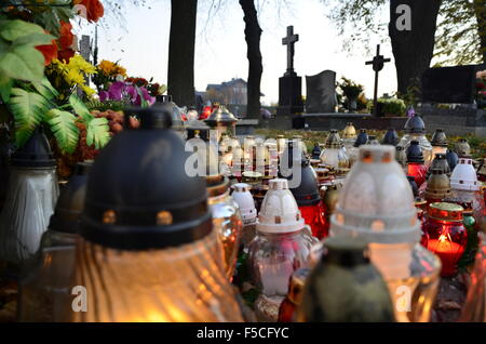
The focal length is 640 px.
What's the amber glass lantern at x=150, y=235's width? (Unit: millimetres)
119 mm
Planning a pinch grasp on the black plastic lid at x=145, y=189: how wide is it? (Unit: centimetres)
10.3 cm
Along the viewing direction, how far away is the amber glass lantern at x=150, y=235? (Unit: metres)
0.545 m
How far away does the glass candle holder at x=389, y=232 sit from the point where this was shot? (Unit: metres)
0.593 m
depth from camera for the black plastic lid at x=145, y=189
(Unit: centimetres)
54.4 cm
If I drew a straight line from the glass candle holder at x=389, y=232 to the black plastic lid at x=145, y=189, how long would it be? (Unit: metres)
0.227 m
